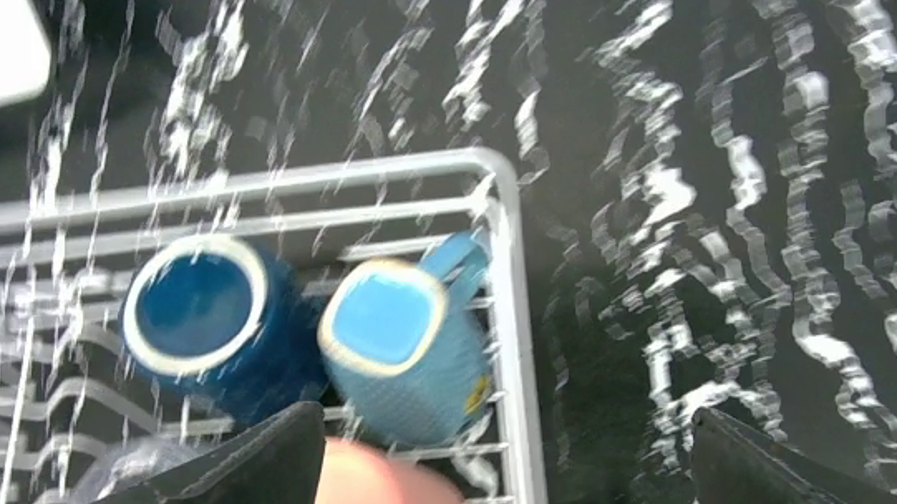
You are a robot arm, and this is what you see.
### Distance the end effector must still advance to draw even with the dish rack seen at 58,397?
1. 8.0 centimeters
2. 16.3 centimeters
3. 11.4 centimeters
2.

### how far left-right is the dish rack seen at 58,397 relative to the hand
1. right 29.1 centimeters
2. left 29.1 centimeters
2.

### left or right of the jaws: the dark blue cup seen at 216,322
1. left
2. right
1.

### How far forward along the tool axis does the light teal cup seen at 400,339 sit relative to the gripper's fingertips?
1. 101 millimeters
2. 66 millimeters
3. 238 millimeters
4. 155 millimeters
1.

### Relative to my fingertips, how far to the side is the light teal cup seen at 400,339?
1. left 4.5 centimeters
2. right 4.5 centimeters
1.

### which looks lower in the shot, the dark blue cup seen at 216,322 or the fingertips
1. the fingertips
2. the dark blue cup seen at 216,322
1.

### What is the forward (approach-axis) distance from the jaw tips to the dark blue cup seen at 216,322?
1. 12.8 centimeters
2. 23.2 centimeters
1.

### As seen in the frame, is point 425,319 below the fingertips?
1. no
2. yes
1.

